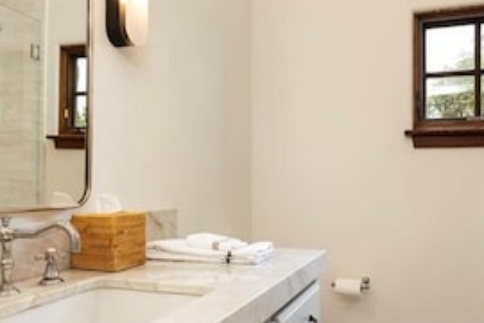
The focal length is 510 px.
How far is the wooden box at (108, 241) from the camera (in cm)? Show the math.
Edges: (71, 254), (146, 253)
True size ≈ 20.1 cm
Apparent size = √((146 − 71)² + (254 − 253)²) = 75 px
Depth = focal length × true size ÷ apparent size = 510 × 20.1 ÷ 75 = 136.7 cm
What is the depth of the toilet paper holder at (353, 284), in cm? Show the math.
Edges: (331, 288), (370, 285)
True size ≈ 18.2 cm
Apparent size = √((370 − 331)² + (288 − 285)²) = 39 px
Depth = focal length × true size ÷ apparent size = 510 × 18.2 ÷ 39 = 238.0 cm
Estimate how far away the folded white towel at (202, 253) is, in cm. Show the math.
Edges: (147, 248), (273, 253)
True size ≈ 37.0 cm
Apparent size = √((273 − 147)² + (253 − 248)²) = 126 px
Depth = focal length × true size ÷ apparent size = 510 × 37.0 ÷ 126 = 149.8 cm
